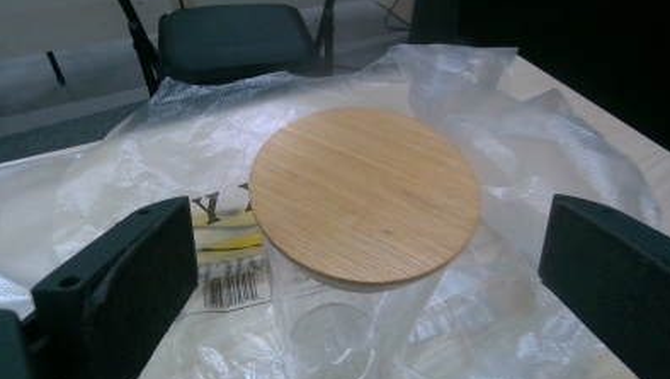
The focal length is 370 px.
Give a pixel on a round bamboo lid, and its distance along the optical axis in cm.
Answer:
[363, 192], 10.7 cm

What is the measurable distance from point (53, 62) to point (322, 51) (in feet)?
3.979

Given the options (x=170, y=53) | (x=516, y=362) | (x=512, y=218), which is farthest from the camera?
(x=170, y=53)

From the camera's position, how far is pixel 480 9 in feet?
4.357

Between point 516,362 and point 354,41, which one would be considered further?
point 354,41

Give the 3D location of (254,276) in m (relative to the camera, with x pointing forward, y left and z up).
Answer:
(0.259, 0.057, -0.061)

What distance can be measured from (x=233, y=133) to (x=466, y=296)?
0.195 metres

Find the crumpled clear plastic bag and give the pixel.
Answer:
[517,143]

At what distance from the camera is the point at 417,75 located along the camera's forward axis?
17.8 centimetres

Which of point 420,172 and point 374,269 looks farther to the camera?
point 420,172

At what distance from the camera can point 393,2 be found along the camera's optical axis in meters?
1.850

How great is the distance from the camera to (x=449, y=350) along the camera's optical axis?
24.1cm

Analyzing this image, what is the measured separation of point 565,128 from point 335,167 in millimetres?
101

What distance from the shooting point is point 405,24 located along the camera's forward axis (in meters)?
1.849

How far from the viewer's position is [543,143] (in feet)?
0.500

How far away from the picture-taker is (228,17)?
1014 mm

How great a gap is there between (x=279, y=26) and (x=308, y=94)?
2.816 feet

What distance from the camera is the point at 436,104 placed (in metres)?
0.160

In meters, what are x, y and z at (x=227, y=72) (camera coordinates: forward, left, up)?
(0.871, 0.257, 0.279)
